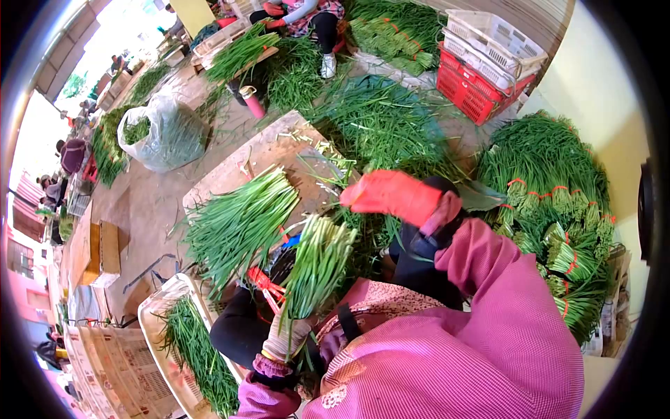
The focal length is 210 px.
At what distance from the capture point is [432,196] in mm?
305

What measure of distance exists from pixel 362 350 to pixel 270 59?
4.873 feet

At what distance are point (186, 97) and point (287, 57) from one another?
1.28m

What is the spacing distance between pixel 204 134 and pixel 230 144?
0.23m

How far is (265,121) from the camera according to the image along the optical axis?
125.4cm

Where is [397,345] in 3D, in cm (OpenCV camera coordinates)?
(9.5, 18.5, 24.4)

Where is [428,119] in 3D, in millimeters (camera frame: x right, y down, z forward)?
(545, -509, 1007)

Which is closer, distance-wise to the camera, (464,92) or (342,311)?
(342,311)

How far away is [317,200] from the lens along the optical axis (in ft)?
2.18

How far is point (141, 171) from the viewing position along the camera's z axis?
1356 mm

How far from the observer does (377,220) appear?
0.79 meters

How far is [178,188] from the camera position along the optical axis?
47.96 inches

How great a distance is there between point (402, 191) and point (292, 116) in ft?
2.08

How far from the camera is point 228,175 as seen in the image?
75.0 centimetres

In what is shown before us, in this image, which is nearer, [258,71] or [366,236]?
[366,236]

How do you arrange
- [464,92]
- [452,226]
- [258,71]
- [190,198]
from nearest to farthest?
1. [452,226]
2. [190,198]
3. [464,92]
4. [258,71]

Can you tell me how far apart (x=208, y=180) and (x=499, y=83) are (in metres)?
1.39

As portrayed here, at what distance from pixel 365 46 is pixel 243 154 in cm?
128.4

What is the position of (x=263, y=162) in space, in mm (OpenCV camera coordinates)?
(-236, -177, 735)

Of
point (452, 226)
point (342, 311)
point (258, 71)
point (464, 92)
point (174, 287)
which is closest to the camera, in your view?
point (452, 226)

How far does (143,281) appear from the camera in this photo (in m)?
1.01

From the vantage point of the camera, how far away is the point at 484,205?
697mm

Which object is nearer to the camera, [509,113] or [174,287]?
[174,287]
